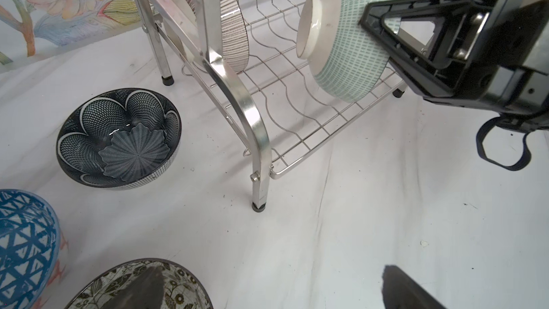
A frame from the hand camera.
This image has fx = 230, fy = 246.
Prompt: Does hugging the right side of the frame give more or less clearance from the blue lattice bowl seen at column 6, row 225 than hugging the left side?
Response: More

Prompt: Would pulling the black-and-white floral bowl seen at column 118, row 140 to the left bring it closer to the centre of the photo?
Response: No

